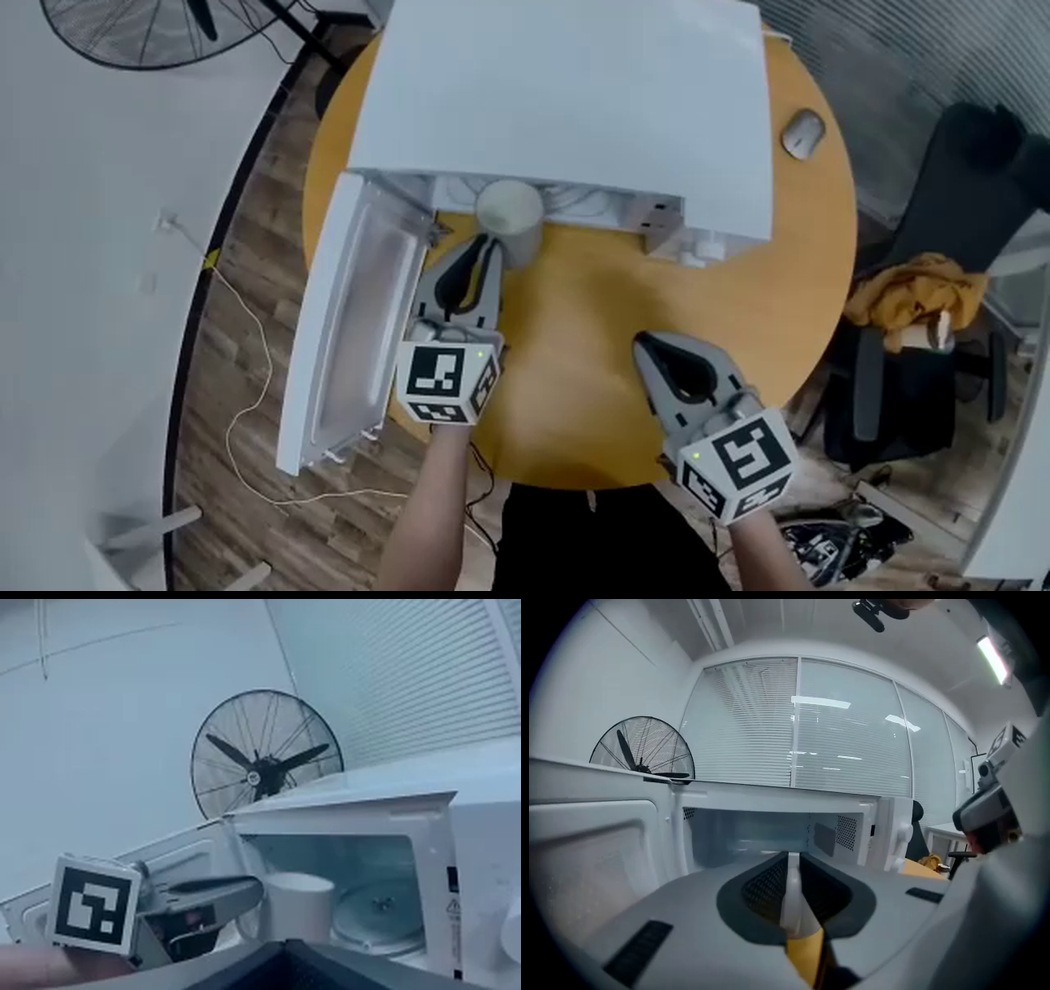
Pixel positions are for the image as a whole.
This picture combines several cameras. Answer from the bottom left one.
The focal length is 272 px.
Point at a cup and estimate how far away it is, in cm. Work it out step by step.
Pixel: (295, 903)
Endpoints: (263, 905), (331, 908)
Apparent span = sqrt((331 - 263)^2 + (908 - 905)^2) = 68 px
Actual span ≈ 7.2 cm
Depth = focal length * actual span / apparent span = 272 * 7.2 / 68 = 28.8 cm
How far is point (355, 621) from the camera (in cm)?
91.3
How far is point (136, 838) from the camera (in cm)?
140.7
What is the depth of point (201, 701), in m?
1.50
